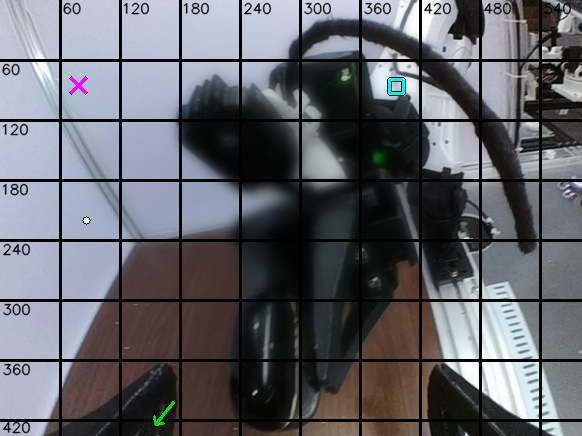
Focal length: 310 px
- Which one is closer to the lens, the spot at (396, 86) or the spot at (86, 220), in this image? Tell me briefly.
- The nearer one is the spot at (396, 86).
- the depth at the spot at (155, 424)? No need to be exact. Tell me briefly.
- Roughly 78 millimetres from the viewpoint.
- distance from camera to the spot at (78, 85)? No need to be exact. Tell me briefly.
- Depth: 550 millimetres.
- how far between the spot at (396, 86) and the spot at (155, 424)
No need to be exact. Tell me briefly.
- Roughly 306 millimetres.
